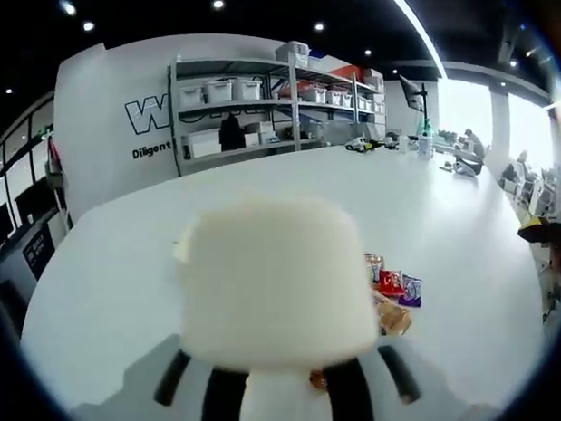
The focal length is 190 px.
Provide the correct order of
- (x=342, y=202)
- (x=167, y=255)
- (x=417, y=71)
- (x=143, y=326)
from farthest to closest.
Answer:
(x=417, y=71)
(x=342, y=202)
(x=167, y=255)
(x=143, y=326)

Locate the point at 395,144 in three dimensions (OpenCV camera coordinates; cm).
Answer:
(85.4, -49.3, 117.6)

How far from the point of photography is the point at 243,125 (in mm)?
2472

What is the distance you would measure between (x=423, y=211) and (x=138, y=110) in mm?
2630

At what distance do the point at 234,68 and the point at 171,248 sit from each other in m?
2.439

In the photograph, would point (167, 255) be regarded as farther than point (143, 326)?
Yes

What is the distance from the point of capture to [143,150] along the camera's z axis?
1781mm

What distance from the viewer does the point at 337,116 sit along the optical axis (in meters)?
3.280

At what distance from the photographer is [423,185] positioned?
46.2cm

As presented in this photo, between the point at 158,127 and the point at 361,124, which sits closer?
the point at 158,127

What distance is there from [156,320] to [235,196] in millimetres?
367

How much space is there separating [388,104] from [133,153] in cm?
566.2

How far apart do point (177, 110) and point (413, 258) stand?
6.360 ft

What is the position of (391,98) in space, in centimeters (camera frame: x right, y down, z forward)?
(299.4, -307.0, 390.2)

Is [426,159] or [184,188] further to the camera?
[426,159]

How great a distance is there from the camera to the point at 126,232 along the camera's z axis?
0.336 metres

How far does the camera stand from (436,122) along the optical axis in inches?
130.54

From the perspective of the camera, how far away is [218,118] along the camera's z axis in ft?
7.355

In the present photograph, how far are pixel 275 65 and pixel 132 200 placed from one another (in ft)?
7.581

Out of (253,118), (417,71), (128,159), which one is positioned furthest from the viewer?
(417,71)

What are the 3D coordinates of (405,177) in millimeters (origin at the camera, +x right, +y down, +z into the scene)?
(425, -114, 543)

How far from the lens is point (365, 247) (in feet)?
0.802

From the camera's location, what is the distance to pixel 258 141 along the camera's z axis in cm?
238.5
